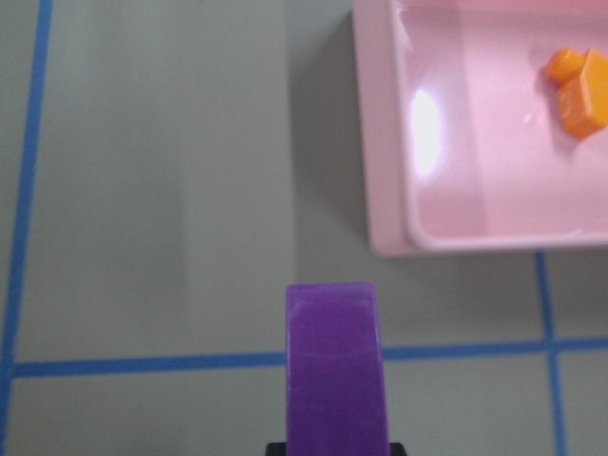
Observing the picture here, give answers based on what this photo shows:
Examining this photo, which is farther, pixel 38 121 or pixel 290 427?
pixel 38 121

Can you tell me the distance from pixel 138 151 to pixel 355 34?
206 millimetres

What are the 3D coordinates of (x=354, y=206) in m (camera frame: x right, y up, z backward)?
(0.040, 0.019, -0.349)

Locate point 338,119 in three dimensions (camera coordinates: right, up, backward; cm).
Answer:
(2.8, 9.1, -36.3)

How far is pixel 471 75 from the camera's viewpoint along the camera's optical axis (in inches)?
15.26

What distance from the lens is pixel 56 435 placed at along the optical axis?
287 mm

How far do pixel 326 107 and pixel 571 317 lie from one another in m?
0.263

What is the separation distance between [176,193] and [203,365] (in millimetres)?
126

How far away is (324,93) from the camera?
365 millimetres

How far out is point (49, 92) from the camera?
33.1 cm

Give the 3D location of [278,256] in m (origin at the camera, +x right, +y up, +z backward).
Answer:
(-0.019, -0.019, -0.332)

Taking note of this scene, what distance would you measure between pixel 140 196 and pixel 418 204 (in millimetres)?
215

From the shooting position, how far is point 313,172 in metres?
0.350

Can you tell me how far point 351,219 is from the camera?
0.346 m

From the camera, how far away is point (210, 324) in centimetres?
31.5

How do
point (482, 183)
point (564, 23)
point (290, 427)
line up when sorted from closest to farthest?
point (290, 427)
point (482, 183)
point (564, 23)

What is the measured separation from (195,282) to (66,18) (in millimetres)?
232

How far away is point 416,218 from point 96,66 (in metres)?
0.268

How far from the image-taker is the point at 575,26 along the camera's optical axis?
41.9 centimetres

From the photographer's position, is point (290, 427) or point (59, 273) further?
point (59, 273)

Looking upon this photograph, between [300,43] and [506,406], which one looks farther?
[300,43]

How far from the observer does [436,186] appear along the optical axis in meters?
0.360

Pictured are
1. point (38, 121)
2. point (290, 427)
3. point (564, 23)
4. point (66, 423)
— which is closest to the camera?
point (290, 427)
